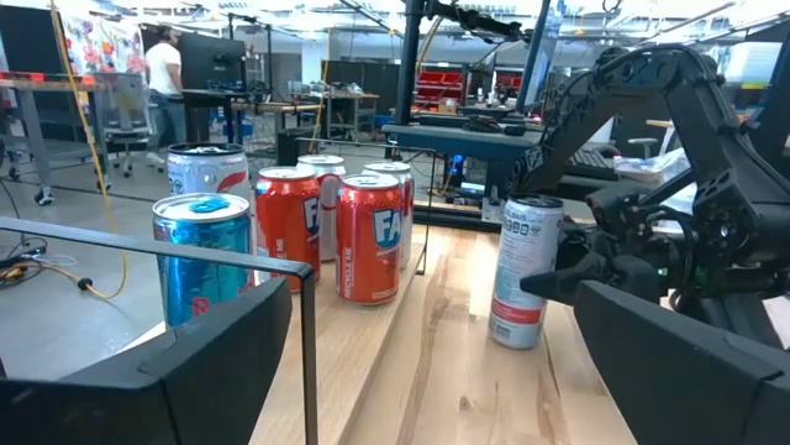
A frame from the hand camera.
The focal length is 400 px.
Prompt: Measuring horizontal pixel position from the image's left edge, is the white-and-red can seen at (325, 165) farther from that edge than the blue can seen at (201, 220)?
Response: Yes.

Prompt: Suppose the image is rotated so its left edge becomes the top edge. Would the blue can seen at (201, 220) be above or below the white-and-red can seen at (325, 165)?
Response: Above.

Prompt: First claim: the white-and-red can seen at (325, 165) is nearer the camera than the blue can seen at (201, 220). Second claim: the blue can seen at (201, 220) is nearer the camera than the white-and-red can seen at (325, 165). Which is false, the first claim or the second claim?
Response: The first claim.

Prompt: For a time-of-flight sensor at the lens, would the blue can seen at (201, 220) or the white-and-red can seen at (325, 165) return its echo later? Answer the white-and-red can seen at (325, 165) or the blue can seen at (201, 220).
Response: The white-and-red can.

